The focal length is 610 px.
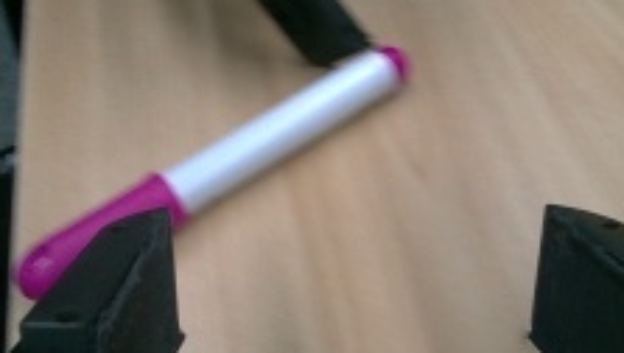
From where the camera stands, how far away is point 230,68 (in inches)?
8.48

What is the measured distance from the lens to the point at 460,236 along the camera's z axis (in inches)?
6.97

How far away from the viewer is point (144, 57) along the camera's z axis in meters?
0.219

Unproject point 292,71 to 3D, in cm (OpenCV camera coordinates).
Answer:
(-0.7, -3.6, 21.5)

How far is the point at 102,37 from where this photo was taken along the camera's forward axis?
8.85 inches

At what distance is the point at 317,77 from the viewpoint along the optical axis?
0.698ft

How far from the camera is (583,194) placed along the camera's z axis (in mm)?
185

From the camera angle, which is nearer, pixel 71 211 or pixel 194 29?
pixel 71 211

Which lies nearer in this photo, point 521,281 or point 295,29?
point 521,281

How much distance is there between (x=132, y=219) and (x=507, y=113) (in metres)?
0.147

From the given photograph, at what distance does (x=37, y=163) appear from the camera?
0.192 m

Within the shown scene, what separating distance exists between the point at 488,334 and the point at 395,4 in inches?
5.24

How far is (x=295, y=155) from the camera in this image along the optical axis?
194mm

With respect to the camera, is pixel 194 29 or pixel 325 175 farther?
pixel 194 29

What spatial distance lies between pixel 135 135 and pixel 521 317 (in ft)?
0.426

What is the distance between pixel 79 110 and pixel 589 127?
16.9 centimetres

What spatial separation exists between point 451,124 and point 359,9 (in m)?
0.063

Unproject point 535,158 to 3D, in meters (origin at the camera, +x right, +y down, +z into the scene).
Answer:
(0.071, -0.006, 0.193)

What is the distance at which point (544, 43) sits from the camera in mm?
223

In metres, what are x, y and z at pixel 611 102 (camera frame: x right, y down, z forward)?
(0.101, -0.025, 0.207)

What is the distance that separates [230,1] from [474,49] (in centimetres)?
9.3

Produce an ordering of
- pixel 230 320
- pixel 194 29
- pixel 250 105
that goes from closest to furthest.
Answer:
pixel 230 320 < pixel 250 105 < pixel 194 29

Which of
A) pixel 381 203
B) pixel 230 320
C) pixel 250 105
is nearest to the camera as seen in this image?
pixel 230 320
